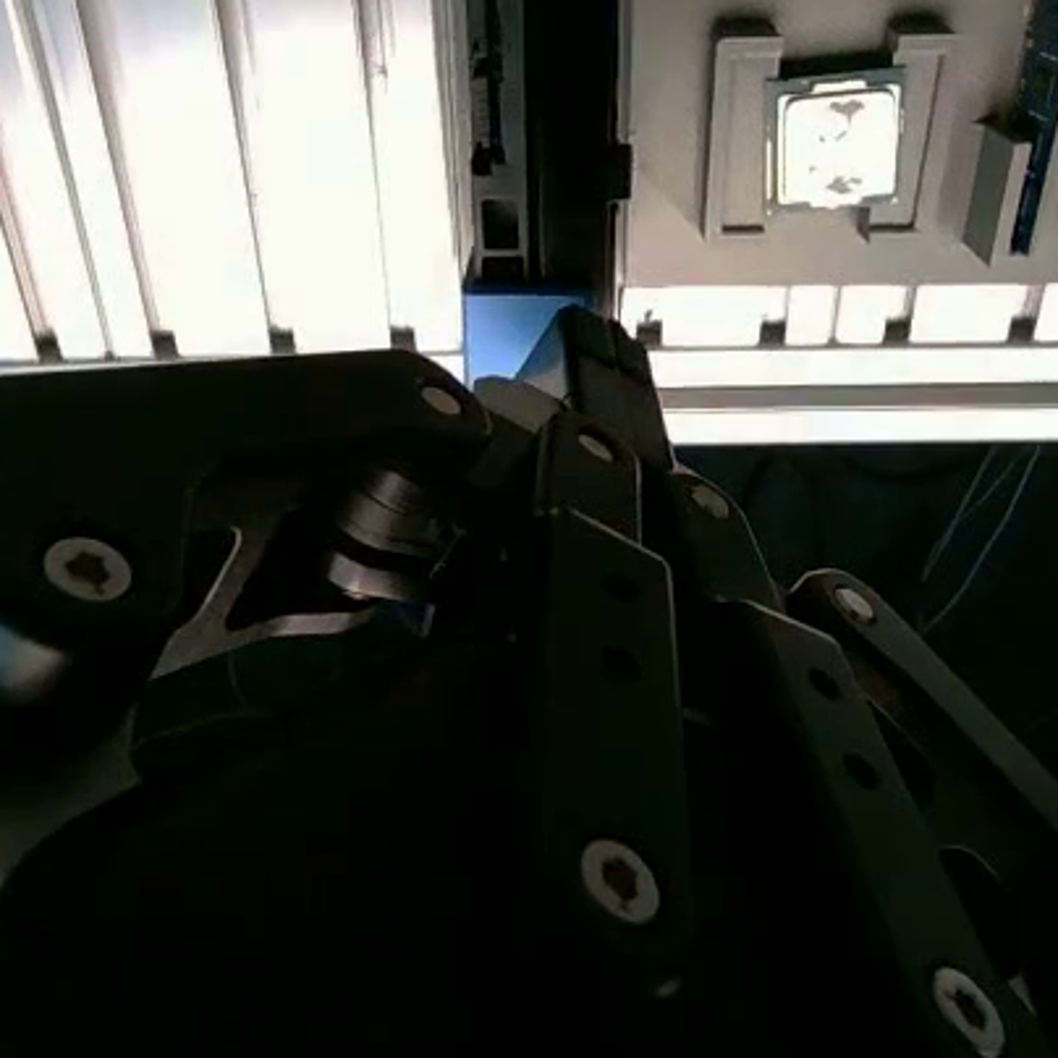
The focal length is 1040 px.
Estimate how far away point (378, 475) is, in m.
0.11
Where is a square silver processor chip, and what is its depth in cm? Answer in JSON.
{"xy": [834, 127], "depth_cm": 28.1}
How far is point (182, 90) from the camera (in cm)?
30.1
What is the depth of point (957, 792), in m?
0.10
